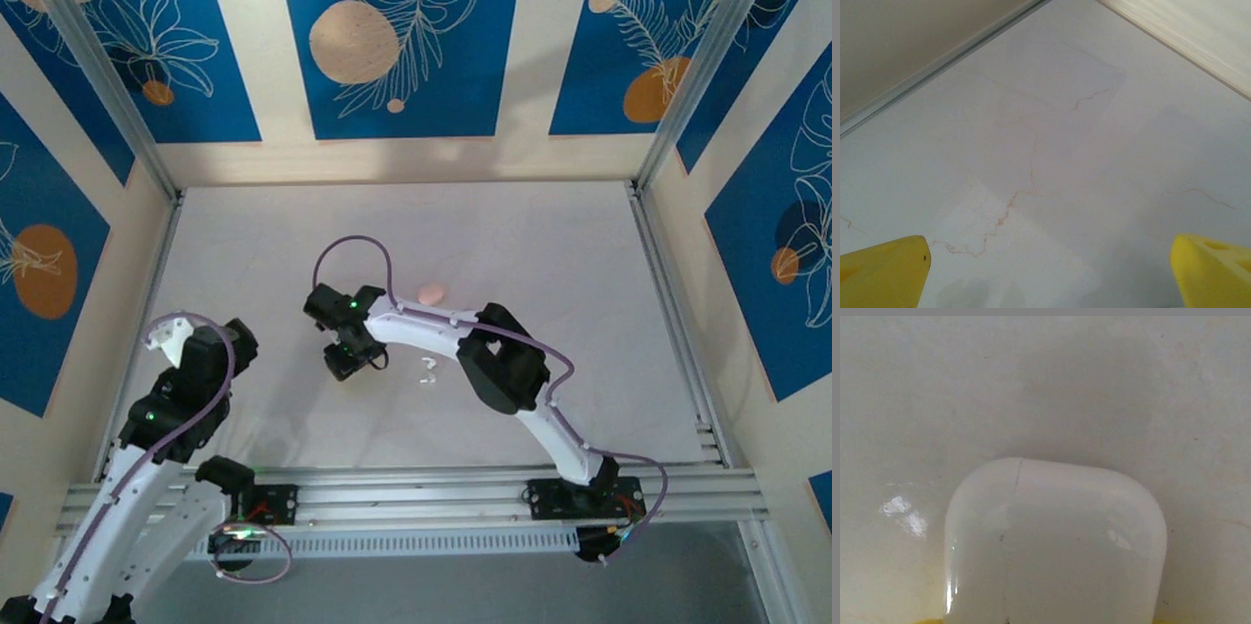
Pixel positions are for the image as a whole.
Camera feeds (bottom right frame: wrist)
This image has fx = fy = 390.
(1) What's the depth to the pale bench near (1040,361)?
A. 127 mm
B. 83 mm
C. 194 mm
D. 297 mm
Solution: B
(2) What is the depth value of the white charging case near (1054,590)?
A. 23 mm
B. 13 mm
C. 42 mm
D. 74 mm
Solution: D
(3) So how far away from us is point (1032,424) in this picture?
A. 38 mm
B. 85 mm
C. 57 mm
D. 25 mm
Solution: B
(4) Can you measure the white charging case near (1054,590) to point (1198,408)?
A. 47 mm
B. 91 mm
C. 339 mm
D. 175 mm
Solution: A
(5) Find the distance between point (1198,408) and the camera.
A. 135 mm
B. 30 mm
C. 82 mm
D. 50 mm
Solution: C
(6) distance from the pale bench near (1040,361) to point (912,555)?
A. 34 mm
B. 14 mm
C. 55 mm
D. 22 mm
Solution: C
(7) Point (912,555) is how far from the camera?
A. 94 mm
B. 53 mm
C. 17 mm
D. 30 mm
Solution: A
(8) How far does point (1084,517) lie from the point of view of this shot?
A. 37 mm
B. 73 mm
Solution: B
